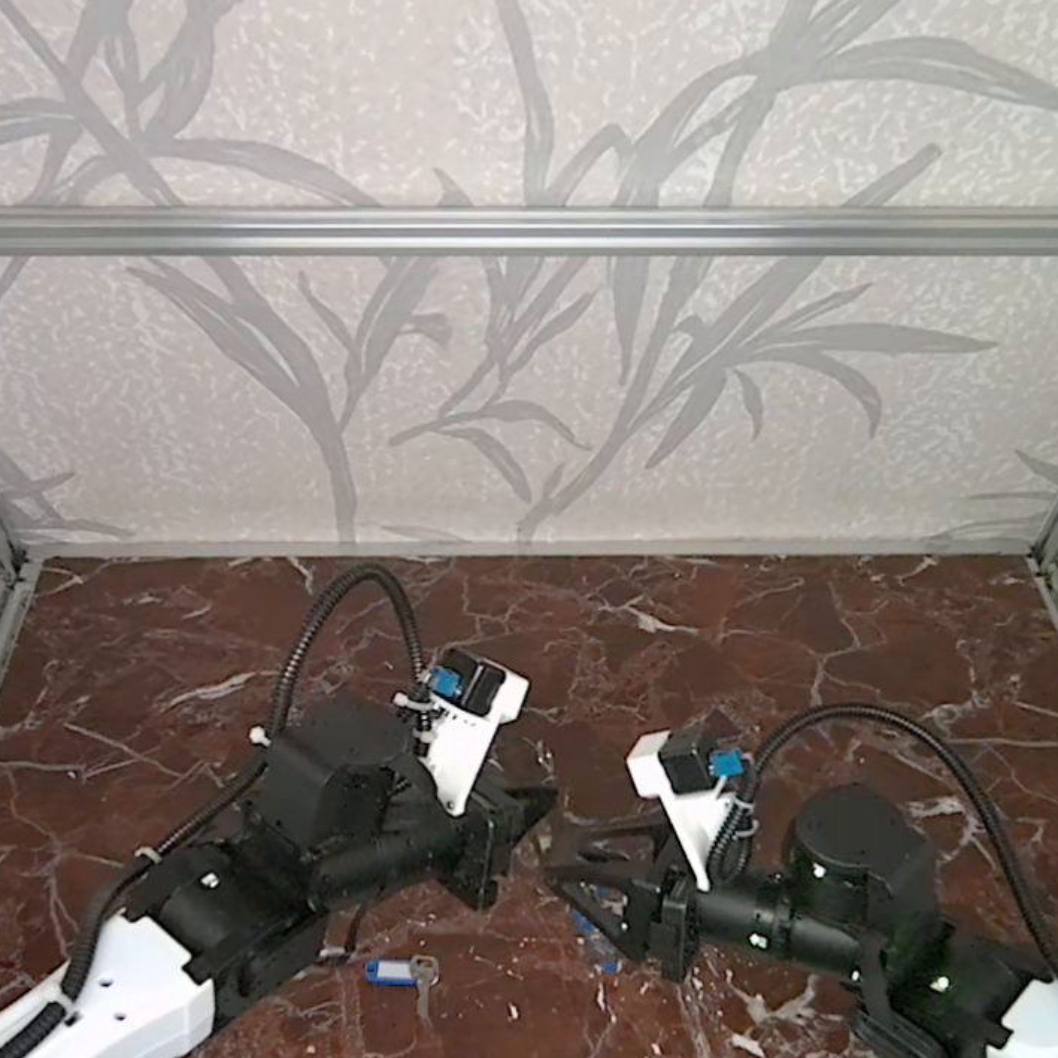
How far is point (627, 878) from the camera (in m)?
0.66
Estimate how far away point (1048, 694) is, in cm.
113.9
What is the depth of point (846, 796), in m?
0.61
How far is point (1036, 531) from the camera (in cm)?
126.7
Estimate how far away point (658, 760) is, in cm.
64.2
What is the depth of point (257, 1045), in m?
0.89
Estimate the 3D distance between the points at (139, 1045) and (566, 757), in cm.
61.6
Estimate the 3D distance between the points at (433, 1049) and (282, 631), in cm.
48.1
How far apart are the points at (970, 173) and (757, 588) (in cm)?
45.1
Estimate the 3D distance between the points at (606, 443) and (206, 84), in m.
0.52
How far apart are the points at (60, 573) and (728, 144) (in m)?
0.82
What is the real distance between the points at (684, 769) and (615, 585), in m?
0.60
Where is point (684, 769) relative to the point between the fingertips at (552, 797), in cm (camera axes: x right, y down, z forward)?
6.9, -3.1, -10.6
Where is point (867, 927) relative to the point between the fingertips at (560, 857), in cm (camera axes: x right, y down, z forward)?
15.8, 1.3, -13.0
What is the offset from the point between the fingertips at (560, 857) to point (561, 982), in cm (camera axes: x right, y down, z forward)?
1.5, 14.1, 19.2
